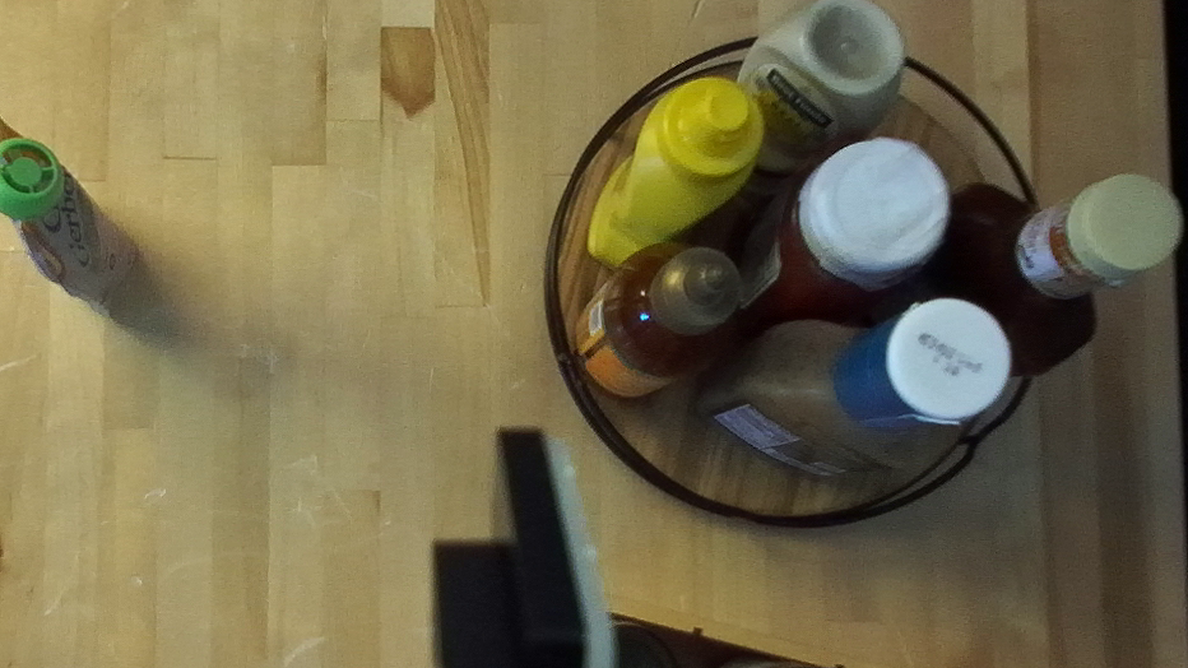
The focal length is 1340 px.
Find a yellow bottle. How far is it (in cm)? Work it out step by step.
Location: (673, 181)
Edge pixels: (633, 150), (720, 204)
Size in pixels = √((720 - 633)² + (204 - 150)²) = 102 px
Physical size ≈ 4.2 cm
Depth = focal length · physical size / size in pixels = 1340 · 4.2 / 102 = 55.2 cm
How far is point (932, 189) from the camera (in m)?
0.510
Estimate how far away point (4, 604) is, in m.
0.674
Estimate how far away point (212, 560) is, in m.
0.676
